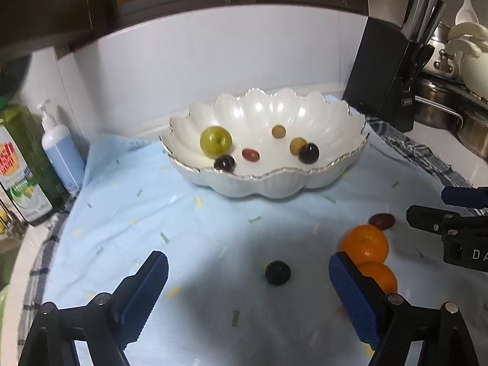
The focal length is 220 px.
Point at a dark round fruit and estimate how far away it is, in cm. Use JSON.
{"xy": [278, 272], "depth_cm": 17.9}
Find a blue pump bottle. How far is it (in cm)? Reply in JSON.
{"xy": [60, 153], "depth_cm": 27.2}
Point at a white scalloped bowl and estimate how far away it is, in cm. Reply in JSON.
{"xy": [280, 185], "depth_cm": 20.5}
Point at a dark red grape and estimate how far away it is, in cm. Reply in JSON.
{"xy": [382, 221], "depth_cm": 20.3}
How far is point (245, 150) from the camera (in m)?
0.315
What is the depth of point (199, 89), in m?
0.382
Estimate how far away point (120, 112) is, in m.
0.346
